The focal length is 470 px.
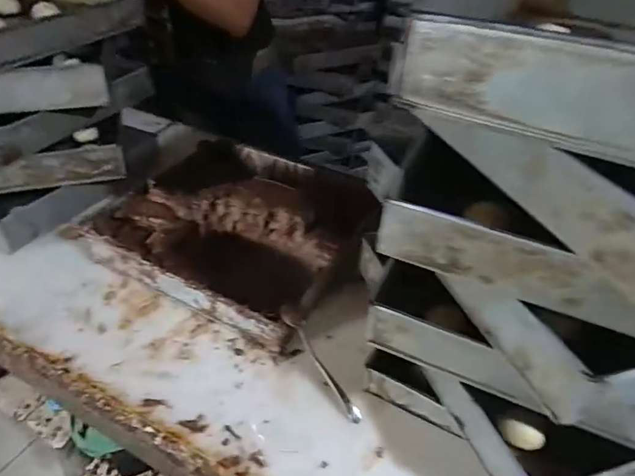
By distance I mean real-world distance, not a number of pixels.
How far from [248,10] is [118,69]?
37.9 centimetres

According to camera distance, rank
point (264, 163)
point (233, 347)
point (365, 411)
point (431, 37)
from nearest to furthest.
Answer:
1. point (431, 37)
2. point (365, 411)
3. point (233, 347)
4. point (264, 163)

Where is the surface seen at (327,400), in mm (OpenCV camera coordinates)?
(13, 221, 614)

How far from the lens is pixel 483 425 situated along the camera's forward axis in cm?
48.3

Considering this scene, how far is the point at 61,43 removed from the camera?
0.793 m

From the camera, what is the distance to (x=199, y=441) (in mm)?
554

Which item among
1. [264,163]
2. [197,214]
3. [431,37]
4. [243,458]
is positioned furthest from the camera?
[264,163]

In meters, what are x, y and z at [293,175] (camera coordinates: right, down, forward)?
(-0.052, -0.126, 0.978)

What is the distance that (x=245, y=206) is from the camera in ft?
2.546

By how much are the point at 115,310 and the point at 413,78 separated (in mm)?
564

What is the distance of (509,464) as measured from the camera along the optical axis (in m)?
0.453

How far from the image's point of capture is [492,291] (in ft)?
1.378

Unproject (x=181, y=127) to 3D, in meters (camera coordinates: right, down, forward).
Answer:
(-0.347, -0.275, 1.187)

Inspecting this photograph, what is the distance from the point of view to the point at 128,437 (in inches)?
22.42

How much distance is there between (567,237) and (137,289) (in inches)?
24.49

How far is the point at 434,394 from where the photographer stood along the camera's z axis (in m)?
0.566

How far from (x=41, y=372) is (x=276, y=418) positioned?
34.3 centimetres

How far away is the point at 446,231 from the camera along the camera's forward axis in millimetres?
387

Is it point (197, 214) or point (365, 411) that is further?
point (197, 214)

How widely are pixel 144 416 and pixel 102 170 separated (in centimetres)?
49.0

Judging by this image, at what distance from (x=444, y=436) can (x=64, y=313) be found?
22.81 inches

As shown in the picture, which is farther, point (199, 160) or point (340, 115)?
point (340, 115)

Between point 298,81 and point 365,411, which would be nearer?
point 365,411
